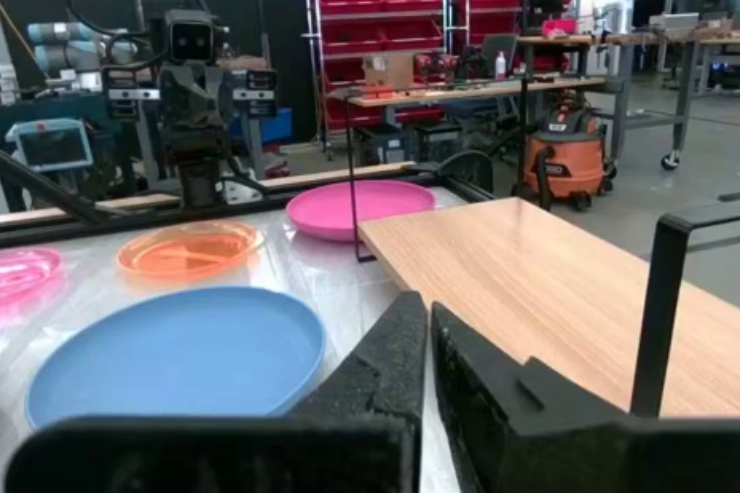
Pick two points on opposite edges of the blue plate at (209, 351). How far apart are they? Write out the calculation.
Physical size ~ 19.2 cm
Opposite edges: (45, 362), (324, 346)
Apparent size = sqrt((324 - 45)**2 + (362 - 346)**2) = 279 px
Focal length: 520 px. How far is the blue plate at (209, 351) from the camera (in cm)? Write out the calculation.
Depth = focal length * physical size / apparent size = 520 * 19.2 / 279 = 35.8 cm
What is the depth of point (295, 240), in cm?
61.5
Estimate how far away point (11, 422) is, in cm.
34.6
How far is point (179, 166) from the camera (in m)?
0.700
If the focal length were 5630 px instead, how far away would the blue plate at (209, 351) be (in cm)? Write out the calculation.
Depth = focal length * physical size / apparent size = 5630 * 19.2 / 279 = 387.4 cm
